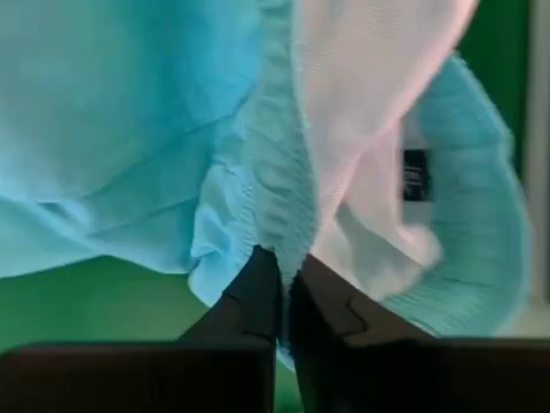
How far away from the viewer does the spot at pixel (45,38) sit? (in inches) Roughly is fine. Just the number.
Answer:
5
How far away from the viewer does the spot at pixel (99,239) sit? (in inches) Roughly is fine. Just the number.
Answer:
6
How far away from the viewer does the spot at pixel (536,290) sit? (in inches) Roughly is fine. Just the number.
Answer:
11
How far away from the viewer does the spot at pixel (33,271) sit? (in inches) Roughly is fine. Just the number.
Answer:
5
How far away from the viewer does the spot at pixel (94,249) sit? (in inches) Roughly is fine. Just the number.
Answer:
6
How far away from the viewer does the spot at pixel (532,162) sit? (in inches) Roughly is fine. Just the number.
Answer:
11
